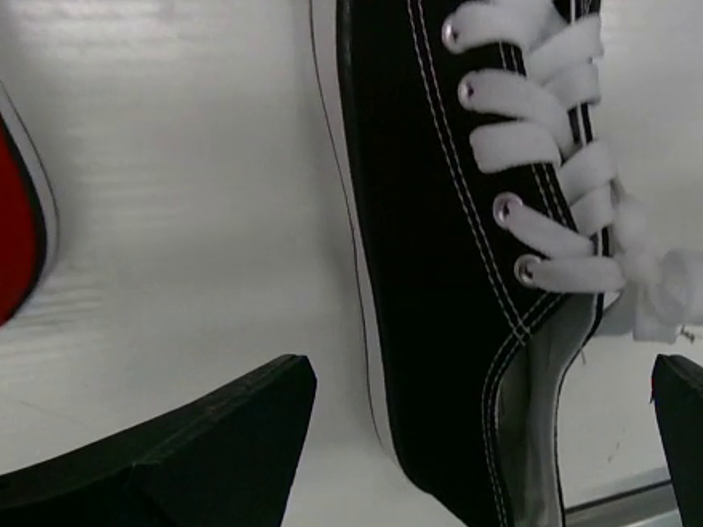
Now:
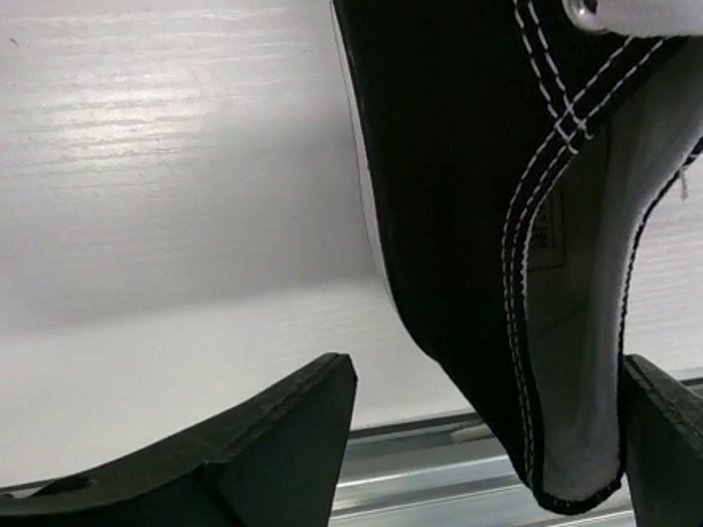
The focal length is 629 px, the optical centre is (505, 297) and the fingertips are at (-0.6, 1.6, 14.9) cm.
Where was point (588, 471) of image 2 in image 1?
out of view
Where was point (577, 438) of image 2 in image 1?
[529, 526]
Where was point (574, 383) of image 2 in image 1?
[521, 492]
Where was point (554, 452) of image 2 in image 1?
out of view
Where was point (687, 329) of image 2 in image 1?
[588, 455]
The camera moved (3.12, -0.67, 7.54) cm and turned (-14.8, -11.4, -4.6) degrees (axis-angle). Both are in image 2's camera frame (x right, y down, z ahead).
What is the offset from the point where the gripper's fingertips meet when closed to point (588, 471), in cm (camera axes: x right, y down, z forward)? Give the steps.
In image 1: out of view, so can't triangulate
Estimated depth ≈ 13.0 cm
Right of the camera = (x - centre x) · depth / focal length = (588 - 505) · 13.0 / 629 = 1.7 cm
Down from the camera = (y - centre y) · depth / focal length = (471 - 297) · 13.0 / 629 = 3.6 cm
From the fingertips = (right, down, depth) - fingertips = (1.7, 3.6, 13.0) - (-0.6, 1.6, 14.9) = (2.3, 2.0, -1.9) cm
Is that point where the fingertips would close? maybe
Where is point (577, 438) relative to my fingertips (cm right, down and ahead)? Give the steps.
In image 1: (529, 526)
Lens distortion: small
Corrected for the turn = (529, 526) rotated by (14.8, 11.4, 4.6) degrees = (641, 363)
Disparity in y = 363 - 438 = -75 px
Pixels from centre = 363 - 297 = 66 px
Depth = (focal length · move down - pixels from centre · move ahead) / disparity = (629 · (-0.67) - 66 · 7.54) / (-75) = (-421.43 - 497.64) / (-75) = -919.07 / (-75) = 12.3 cm
Right of the camera = (x - centre x) · depth / focal length = (577 - 505) · 12.3 / 629 = 1.4 cm
Down from the camera = (y - centre y) · depth / focal length = (438 - 297) · 12.3 / 629 = 2.8 cm
From the fingertips = (right, down, depth) - fingertips = (1.4, 2.8, 12.3) - (-0.6, 1.6, 14.9) = (2.0, 1.2, -2.6) cm
Is that point where the fingertips would close? maybe
